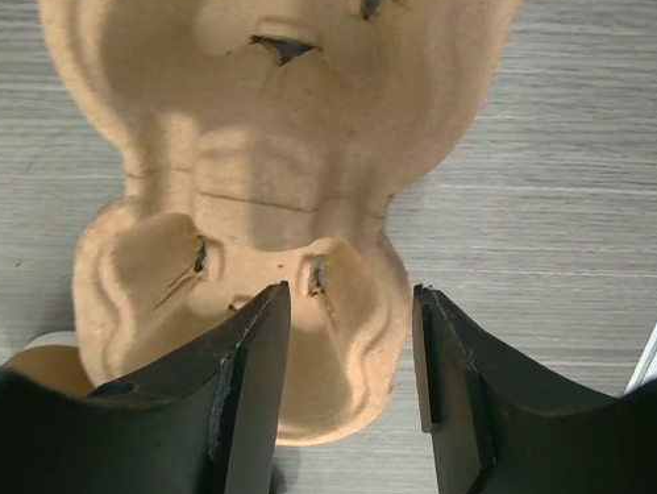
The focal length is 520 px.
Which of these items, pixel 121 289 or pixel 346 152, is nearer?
pixel 346 152

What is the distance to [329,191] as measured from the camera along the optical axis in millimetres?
138

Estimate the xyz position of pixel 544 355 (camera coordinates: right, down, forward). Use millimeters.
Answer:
(100, 50, 233)

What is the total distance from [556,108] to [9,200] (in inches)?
7.98

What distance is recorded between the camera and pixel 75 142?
18.7 centimetres

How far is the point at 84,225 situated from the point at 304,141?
117 millimetres

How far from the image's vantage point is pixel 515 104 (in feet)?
0.561

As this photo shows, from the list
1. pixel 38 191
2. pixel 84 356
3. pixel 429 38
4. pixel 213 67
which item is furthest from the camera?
pixel 38 191

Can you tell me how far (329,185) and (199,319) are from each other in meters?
0.081

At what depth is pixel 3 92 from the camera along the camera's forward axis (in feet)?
0.584

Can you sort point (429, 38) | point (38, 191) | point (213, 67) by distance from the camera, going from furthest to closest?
point (38, 191) → point (213, 67) → point (429, 38)

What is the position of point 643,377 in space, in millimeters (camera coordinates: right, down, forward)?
(154, 64, 242)

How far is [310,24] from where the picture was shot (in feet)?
0.481

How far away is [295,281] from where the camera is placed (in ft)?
0.587

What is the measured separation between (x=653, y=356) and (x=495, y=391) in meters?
0.227

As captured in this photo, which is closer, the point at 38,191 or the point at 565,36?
the point at 565,36

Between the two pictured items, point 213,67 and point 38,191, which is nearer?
point 213,67

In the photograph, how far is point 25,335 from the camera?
0.783ft

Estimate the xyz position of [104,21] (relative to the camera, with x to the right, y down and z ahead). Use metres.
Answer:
(-0.051, -0.052, 0.120)

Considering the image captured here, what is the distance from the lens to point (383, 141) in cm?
13.4

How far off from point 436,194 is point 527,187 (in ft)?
0.111

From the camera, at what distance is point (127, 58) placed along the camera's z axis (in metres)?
0.129

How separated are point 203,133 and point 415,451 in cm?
21.3
